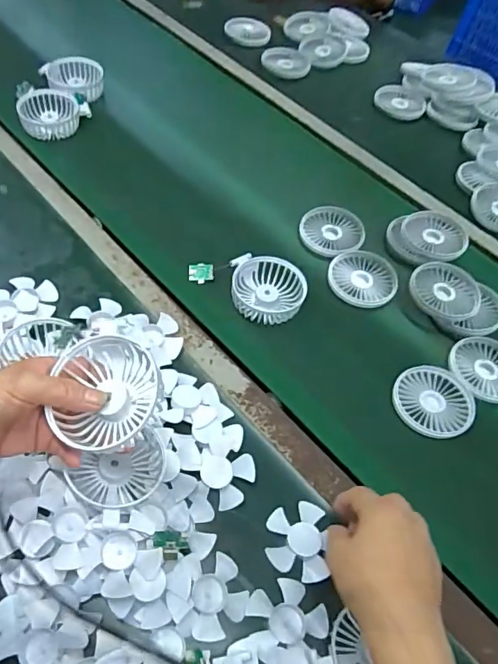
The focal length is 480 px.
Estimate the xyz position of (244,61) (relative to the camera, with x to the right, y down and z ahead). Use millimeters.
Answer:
(-17, -517, 1037)

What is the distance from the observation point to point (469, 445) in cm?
59.8

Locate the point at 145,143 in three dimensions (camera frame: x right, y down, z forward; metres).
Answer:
(-0.188, -0.323, 0.892)

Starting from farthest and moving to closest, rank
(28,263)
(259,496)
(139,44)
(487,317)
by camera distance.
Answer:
(139,44) → (487,317) → (28,263) → (259,496)

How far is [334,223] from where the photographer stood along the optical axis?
731 millimetres

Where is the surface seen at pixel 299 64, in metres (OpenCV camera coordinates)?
(0.087, -0.498, 1.022)

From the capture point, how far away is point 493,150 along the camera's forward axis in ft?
2.93

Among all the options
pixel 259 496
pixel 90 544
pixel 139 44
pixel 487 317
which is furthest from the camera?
pixel 139 44

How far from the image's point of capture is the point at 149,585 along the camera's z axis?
37.1 cm

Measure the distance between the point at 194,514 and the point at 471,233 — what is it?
580mm

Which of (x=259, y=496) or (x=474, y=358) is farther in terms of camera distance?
(x=474, y=358)

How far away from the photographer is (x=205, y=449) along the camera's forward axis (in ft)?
1.56

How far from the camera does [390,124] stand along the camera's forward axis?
0.94m

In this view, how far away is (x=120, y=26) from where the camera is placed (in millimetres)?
1083

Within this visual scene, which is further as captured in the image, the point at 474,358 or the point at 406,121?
the point at 406,121

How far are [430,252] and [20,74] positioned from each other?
0.76 metres

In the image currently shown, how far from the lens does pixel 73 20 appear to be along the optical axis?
1089mm

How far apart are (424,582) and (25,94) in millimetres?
868

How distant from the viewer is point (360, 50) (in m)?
1.08

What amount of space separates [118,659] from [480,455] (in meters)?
0.47

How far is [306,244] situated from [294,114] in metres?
0.33

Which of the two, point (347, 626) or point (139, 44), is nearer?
point (347, 626)

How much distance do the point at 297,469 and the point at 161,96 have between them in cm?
79.1
